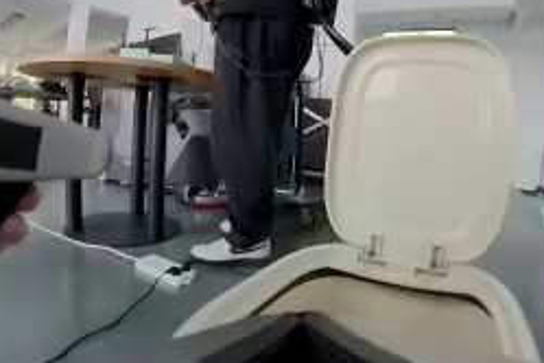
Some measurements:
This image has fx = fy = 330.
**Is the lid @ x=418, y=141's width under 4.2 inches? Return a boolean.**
False

